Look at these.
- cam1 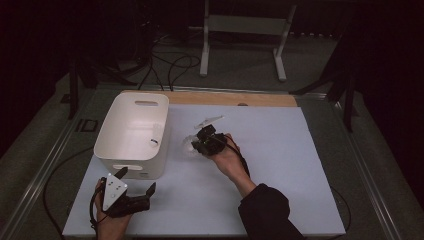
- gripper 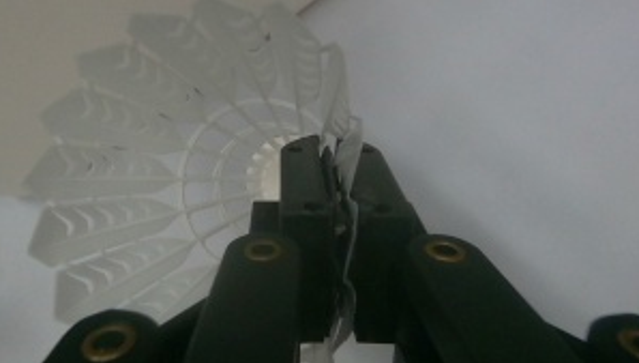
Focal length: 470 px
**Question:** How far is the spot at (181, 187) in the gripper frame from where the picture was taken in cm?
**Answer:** Close to 15.7 centimeters.

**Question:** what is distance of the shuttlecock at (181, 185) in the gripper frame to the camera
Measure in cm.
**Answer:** The camera is 15.7 centimeters from the shuttlecock at (181, 185) in the gripper frame.

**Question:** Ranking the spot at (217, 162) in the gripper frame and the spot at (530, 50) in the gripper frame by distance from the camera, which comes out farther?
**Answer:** I'd go with the spot at (530, 50) in the gripper frame.

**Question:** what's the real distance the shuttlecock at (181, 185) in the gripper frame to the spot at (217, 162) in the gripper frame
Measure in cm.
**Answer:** roughly 1.5 centimeters

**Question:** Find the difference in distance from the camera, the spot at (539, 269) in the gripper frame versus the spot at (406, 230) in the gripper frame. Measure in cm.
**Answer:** The spot at (539, 269) in the gripper frame is 11.2 centimeters farther back.

